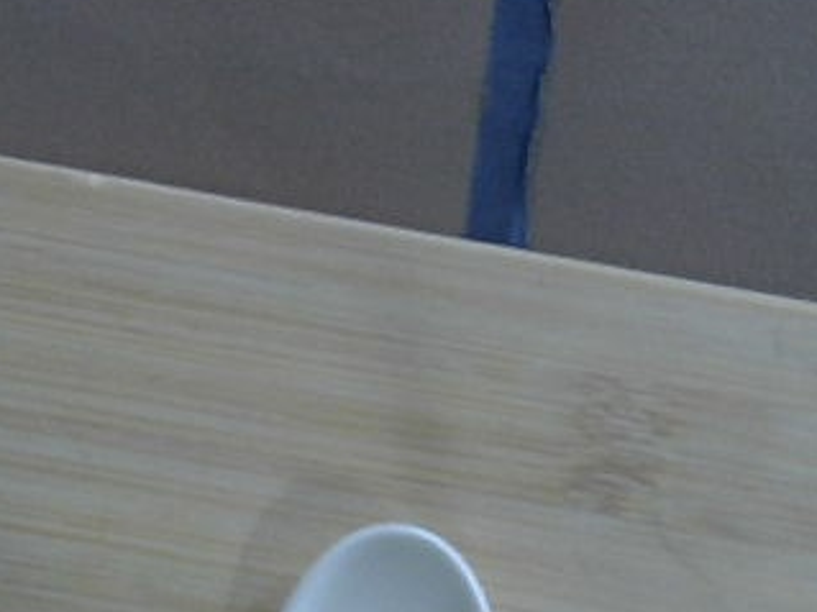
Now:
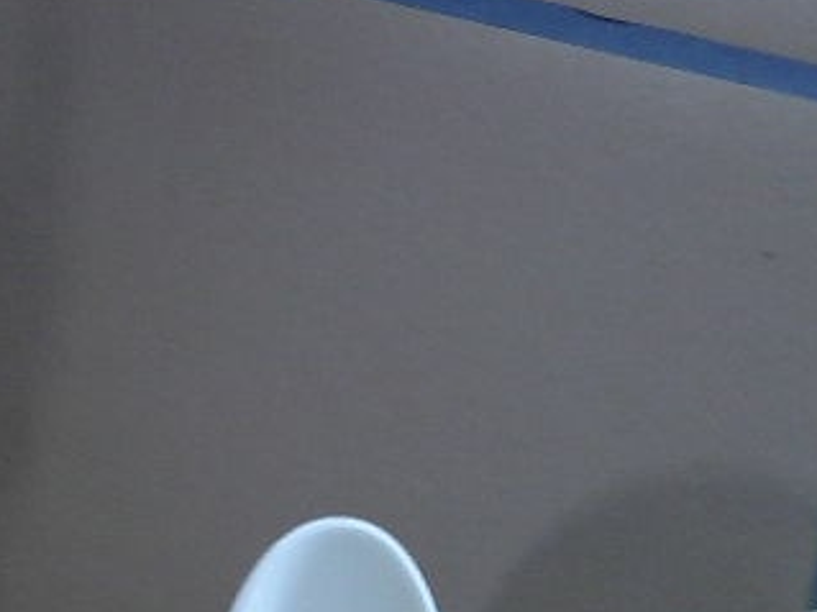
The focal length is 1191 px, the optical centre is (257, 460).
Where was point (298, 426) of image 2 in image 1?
out of view
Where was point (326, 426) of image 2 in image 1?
out of view
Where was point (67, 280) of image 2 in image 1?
out of view
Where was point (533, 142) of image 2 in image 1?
out of view
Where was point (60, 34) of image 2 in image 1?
out of view
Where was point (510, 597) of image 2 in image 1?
out of view
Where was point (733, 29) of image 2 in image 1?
out of view
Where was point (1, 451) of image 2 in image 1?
out of view
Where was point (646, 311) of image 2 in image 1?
out of view
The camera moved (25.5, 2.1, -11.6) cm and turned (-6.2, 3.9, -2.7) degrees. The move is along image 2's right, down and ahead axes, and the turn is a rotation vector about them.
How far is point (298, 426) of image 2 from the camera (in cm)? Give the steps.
Match in image 1: out of view, so can't triangulate
Estimated depth ≈ 31.5 cm
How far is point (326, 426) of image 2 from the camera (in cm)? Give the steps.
Match in image 1: out of view, so can't triangulate
Estimated depth ≈ 31.6 cm
